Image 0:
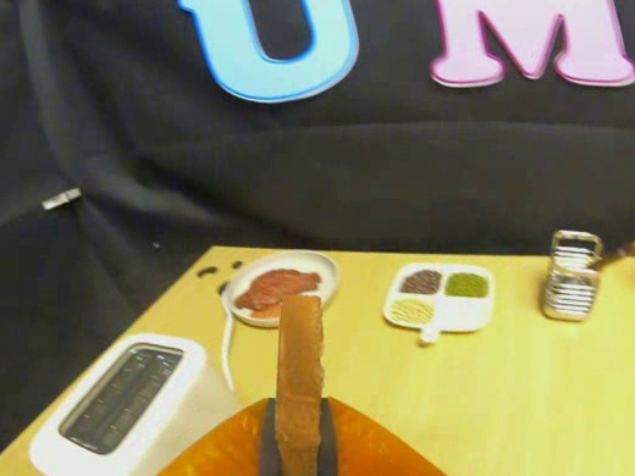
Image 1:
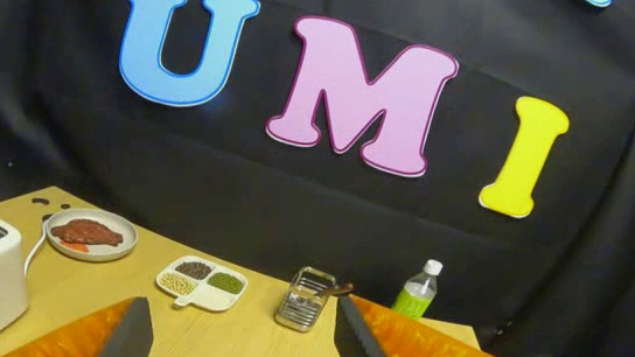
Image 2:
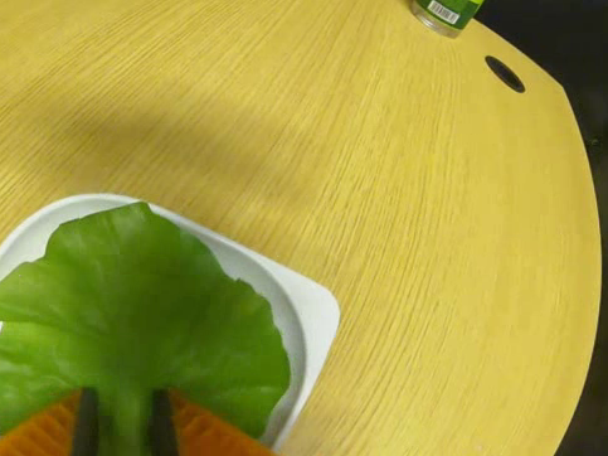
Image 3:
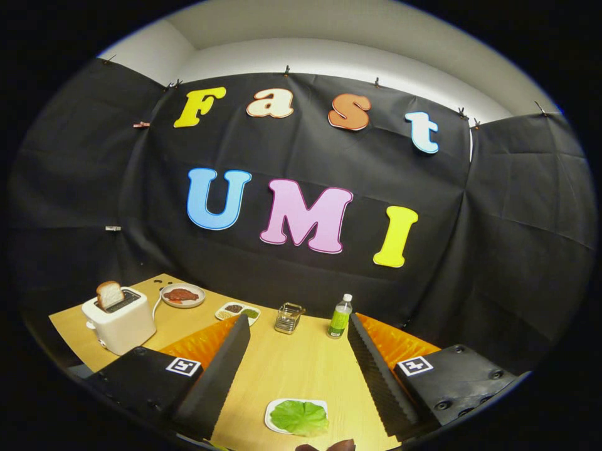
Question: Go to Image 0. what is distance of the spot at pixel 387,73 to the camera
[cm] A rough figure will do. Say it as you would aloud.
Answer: Fifty-nine centimetres.

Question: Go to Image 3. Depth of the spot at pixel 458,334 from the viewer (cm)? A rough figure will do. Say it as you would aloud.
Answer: Sixty centimetres.

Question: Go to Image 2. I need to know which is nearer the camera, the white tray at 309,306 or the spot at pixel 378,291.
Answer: The white tray at 309,306.

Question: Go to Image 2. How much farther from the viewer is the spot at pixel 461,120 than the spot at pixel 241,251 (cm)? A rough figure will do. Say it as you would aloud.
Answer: Thirteen centimetres.

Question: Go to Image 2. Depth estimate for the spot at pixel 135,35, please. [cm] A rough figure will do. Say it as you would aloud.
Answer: Twenty-four centimetres.

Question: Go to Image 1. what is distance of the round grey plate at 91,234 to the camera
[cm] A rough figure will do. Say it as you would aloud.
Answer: Sixty-eight centimetres.

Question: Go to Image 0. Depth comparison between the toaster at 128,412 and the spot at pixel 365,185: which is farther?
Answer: The spot at pixel 365,185.

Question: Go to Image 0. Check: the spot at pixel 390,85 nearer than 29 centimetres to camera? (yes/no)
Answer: No.

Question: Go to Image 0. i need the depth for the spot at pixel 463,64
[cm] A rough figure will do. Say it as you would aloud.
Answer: Fifty-three centimetres.

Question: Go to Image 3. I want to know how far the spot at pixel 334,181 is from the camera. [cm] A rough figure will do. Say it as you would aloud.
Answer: Eighty-one centimetres.

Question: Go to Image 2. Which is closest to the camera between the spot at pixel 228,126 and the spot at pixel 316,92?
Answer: The spot at pixel 228,126.

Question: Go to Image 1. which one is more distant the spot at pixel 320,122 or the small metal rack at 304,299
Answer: The spot at pixel 320,122.

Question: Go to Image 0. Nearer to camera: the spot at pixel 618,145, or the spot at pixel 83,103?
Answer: The spot at pixel 618,145.

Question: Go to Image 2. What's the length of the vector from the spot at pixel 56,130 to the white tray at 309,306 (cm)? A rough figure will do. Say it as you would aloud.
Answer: Seventeen centimetres.

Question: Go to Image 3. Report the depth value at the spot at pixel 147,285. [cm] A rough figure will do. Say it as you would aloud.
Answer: Seventy-three centimetres.

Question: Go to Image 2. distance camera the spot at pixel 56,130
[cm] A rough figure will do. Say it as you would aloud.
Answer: Nineteen centimetres.

